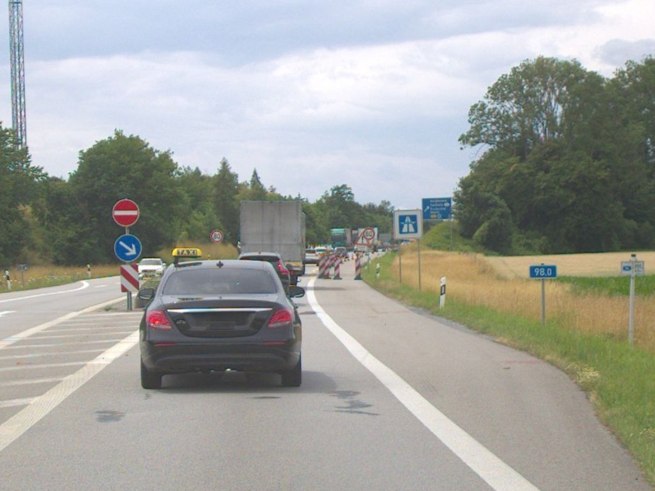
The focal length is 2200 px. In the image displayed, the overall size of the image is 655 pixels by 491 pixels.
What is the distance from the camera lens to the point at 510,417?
20.3 meters

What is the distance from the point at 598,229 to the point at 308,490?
3027cm

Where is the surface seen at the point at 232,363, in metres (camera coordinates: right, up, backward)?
(-1.01, -1.24, -23.28)

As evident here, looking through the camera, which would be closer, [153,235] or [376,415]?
[376,415]

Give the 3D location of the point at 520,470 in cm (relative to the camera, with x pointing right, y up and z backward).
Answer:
(135, -156, -1541)

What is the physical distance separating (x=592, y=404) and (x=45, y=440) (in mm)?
6498

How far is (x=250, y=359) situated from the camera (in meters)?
23.1

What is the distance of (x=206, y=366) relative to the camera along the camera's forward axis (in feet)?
76.6

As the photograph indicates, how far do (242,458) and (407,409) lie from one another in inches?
213

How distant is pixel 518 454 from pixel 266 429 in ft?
10.4

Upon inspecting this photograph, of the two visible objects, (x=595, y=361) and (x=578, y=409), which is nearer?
(x=578, y=409)

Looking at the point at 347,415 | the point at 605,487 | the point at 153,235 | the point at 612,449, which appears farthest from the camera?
the point at 153,235

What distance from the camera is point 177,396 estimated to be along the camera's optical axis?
2307cm

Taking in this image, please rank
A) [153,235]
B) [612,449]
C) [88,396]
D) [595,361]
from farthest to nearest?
[153,235] > [595,361] > [88,396] > [612,449]

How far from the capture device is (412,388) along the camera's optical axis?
24.4 m

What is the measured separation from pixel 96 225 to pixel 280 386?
37.4 meters

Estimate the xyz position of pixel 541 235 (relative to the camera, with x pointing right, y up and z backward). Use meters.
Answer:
(4.24, 0.20, -43.87)

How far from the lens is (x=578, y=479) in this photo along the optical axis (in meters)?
14.9

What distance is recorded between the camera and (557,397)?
23000mm

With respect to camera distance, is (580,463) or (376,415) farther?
(376,415)

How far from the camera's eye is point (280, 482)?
1465 centimetres

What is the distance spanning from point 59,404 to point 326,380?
4837mm

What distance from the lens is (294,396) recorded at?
23018 millimetres
